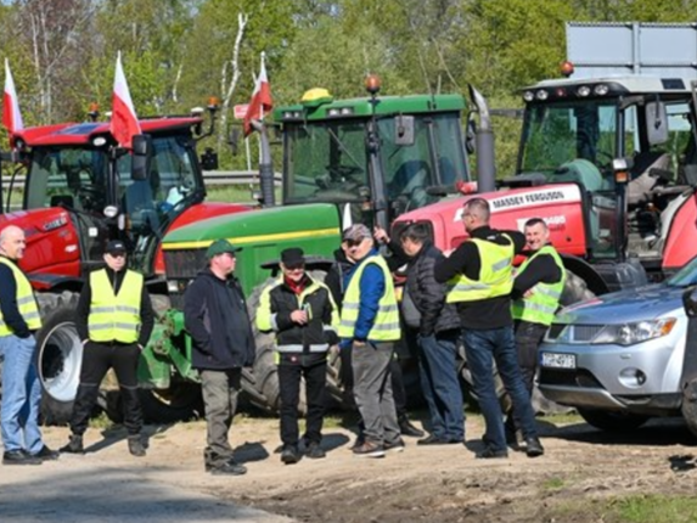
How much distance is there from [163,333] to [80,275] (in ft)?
8.47

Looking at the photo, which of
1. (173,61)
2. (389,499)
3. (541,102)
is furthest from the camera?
(173,61)

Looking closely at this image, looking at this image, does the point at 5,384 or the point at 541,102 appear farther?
the point at 541,102

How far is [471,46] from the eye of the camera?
48137 mm

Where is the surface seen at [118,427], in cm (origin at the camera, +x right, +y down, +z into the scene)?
(-227, 164, 1737)

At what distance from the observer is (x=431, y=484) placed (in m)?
12.5

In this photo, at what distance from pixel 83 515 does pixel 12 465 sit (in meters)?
2.74

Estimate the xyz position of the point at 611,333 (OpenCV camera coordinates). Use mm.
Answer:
(2056, 567, 13864)

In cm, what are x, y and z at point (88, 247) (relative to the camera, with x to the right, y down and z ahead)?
(-275, -15, 1859)

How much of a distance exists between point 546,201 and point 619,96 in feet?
4.51

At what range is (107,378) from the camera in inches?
695

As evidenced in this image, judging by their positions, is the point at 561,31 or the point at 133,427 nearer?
the point at 133,427

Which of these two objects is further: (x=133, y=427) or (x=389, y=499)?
(x=133, y=427)

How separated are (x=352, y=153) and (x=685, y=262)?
11.4 feet

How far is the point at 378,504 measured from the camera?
12104 mm

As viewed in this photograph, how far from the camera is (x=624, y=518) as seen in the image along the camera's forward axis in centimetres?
1088

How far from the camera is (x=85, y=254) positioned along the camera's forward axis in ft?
61.0

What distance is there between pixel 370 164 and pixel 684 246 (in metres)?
3.19

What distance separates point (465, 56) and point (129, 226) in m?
33.0

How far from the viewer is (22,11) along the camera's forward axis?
3910cm

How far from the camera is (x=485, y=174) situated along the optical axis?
16665 mm

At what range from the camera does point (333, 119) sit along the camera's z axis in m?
17.7

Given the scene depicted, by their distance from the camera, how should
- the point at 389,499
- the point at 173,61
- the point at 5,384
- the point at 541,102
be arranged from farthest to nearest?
the point at 173,61 > the point at 541,102 > the point at 5,384 > the point at 389,499
